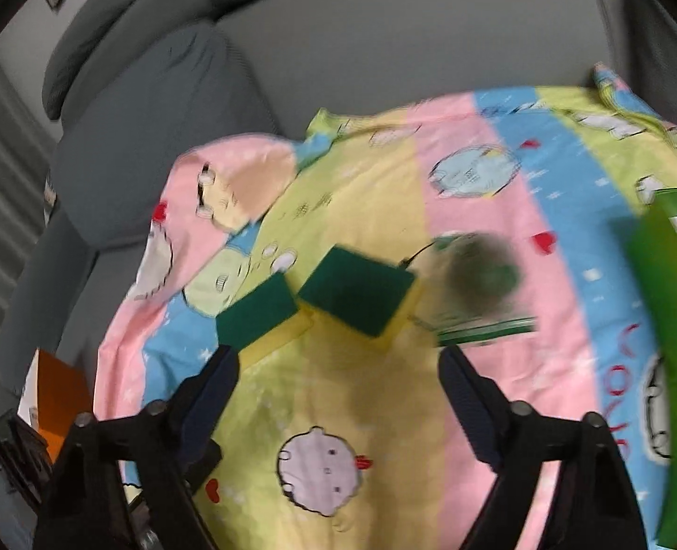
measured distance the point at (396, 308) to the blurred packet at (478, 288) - 64 millimetres
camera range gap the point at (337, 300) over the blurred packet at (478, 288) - 71 millimetres
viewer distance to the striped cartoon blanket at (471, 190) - 278 millimetres
